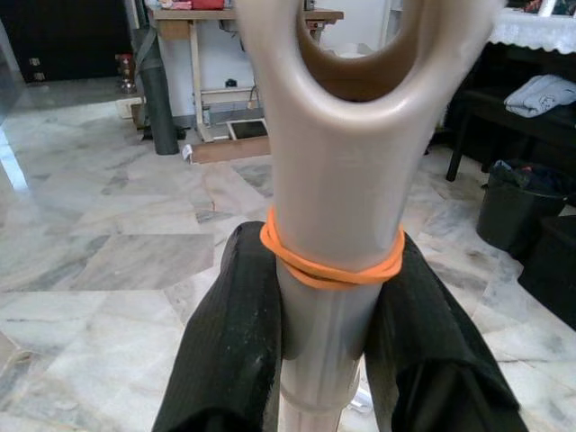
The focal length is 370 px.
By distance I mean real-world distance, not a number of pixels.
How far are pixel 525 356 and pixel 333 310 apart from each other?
1213 mm

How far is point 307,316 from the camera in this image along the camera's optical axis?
70mm

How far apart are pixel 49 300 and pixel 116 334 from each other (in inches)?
11.07

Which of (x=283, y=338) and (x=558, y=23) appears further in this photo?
(x=558, y=23)

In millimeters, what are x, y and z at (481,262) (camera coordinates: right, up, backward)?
(713, -176, -1364)

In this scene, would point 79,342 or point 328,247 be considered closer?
point 328,247

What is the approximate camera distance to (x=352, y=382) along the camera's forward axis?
0.099m

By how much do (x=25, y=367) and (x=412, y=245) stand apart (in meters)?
1.172

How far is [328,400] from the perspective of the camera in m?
0.095

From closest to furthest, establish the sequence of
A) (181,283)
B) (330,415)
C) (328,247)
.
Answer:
1. (328,247)
2. (330,415)
3. (181,283)

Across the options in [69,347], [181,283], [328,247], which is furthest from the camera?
[181,283]

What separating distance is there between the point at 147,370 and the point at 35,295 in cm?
49.1

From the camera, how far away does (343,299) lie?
65 mm

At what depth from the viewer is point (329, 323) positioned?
0.230ft

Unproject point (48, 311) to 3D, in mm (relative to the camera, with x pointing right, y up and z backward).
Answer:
(-722, -288, -1091)

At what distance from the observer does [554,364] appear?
3.285ft

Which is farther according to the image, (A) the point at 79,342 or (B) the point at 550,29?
(B) the point at 550,29

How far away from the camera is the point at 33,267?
124.4 cm

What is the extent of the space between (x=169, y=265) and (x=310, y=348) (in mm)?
1282

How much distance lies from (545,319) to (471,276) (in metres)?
0.246

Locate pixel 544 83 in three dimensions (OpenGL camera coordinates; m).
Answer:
(0.994, 0.517, -1.428)

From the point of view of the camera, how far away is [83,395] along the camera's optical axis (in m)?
0.886

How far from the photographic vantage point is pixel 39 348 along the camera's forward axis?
38.81 inches
